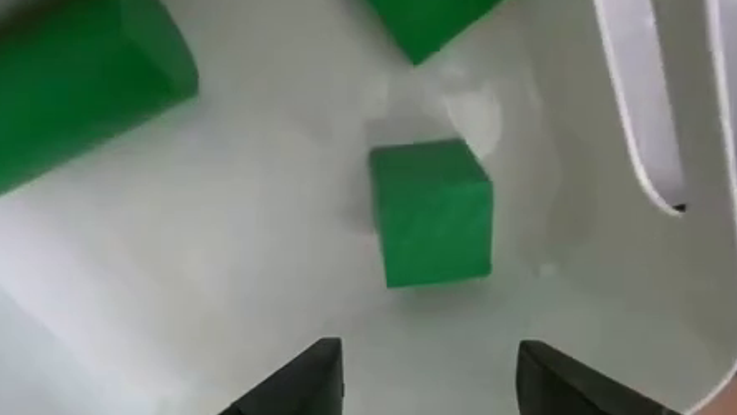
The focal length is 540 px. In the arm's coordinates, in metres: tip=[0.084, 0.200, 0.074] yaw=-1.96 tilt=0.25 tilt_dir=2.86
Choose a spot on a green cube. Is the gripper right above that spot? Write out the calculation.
Green cube: pixel (432, 186)
Spot straight below the gripper: (419, 241)
Error right in the picture ~ 0.003 m
Error up in the picture ~ 0.013 m
Picture right, in the arm's axes = (cos(yaw), sin(yaw)) = (cos(-1.96), sin(-1.96)) = (-0.379, -0.925)
Picture up, in the arm's axes = (-sin(yaw), cos(yaw)) = (0.925, -0.379)
Move = error right * picture right + error up * picture up = 0.003 * (-0.379, -0.925) + 0.013 * (0.925, -0.379) = (0.011, -0.008) m
Target = tip + move = (0.084, 0.200) + (0.011, -0.008) = (0.095, 0.192) m
Distance to move = sqrt(0.011**2 + (-0.008)**2) = 0.014 m
Lined up (within 0.02 m)? 0.014 < 0.02, so yes
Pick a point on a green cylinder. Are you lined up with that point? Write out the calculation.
Green cylinder: pixel (72, 78)
Spot straight below the gripper: (419, 241)
Error right in the picture ~ -0.078 m
Error up in the picture ~ 0.045 m
Picture right, in the arm's axes = (cos(yaw), sin(yaw)) = (cos(-1.96), sin(-1.96)) = (-0.379, -0.925)
Picture up, in the arm's axes = (-sin(yaw), cos(yaw)) = (0.925, -0.379)
Move = error right * picture right + error up * picture up = -0.078 * (-0.379, -0.925) + 0.045 * (0.925, -0.379) = (0.071, 0.055) m
Target = tip + move = (0.084, 0.200) + (0.071, 0.055) = (0.155, 0.255) m
Distance to move = sqrt(0.071**2 + 0.055**2) = 0.090 m
Lined up (within 0.02 m)? 0.090 >= 0.02, so no
